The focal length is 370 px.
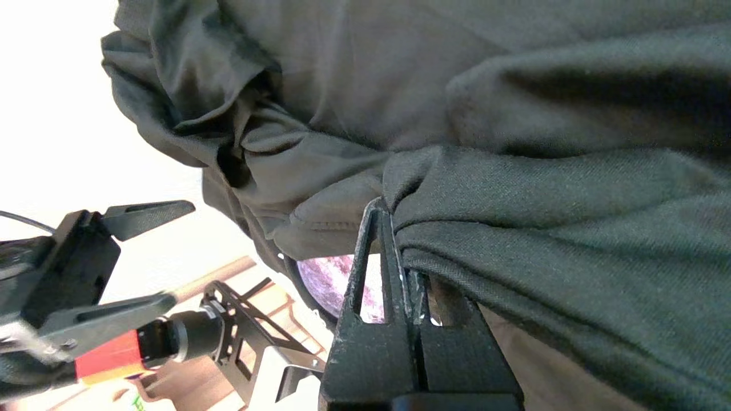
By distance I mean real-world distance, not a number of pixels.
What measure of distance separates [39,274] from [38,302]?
22mm

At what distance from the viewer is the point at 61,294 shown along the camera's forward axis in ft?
0.830

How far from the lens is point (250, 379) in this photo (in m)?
0.610

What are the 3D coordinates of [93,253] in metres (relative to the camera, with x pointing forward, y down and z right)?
(0.294, 0.035, -0.214)

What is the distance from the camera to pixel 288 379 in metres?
0.548

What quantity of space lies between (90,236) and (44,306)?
0.253 feet

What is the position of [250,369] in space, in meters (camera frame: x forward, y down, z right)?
(0.613, 0.266, -0.185)

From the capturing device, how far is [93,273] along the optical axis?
288mm

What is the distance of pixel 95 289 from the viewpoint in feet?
0.939

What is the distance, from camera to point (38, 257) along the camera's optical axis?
0.833 feet

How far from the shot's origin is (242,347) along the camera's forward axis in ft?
2.070

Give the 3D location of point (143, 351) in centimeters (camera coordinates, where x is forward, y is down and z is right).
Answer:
(53.1, 20.4, -31.5)

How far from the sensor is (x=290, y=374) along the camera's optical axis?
0.548 m

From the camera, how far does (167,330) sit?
1.945ft
